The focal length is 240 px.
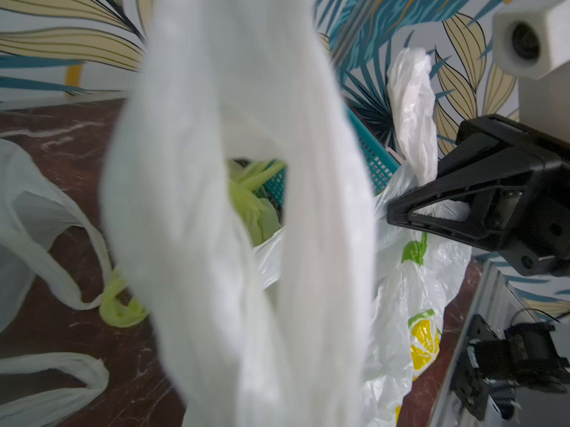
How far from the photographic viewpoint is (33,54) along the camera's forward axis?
1.086 feet

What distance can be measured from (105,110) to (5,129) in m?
0.120

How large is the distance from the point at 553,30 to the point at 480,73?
24.03 inches

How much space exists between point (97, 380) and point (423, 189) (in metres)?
0.322

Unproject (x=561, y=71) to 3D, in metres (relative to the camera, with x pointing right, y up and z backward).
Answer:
(0.145, 0.069, -0.123)

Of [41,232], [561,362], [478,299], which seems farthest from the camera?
[478,299]

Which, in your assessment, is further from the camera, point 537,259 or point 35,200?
point 35,200

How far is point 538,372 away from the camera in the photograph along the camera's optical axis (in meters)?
0.371

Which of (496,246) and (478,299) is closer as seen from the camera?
(496,246)

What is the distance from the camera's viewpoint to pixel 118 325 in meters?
0.207

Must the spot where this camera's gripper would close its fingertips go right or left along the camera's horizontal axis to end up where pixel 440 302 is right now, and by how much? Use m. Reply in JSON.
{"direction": "right", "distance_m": 0.116}

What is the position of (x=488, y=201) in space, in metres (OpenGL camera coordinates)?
(0.129, 0.007, -0.151)

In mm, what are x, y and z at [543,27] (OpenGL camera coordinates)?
(117, 79, -107)

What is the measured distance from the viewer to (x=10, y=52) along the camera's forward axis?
315 millimetres

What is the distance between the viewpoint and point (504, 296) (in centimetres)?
63.6

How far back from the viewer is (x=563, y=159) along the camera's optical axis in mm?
132

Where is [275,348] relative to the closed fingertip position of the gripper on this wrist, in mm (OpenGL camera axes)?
(-4, 12, 23)

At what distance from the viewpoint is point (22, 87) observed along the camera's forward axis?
0.351 m

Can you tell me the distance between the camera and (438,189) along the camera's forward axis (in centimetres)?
15.0

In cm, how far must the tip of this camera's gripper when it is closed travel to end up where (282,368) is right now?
2.2

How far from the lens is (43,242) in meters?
0.276

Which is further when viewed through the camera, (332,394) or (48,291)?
(48,291)

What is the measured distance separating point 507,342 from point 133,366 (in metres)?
0.593

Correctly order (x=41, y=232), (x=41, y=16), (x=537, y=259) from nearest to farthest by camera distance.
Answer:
(x=537, y=259) < (x=41, y=232) < (x=41, y=16)

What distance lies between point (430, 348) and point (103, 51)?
1.820 feet

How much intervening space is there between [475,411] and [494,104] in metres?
0.605

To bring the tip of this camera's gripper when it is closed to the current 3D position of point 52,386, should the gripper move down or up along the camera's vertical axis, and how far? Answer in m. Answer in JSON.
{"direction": "down", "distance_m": 0.100}
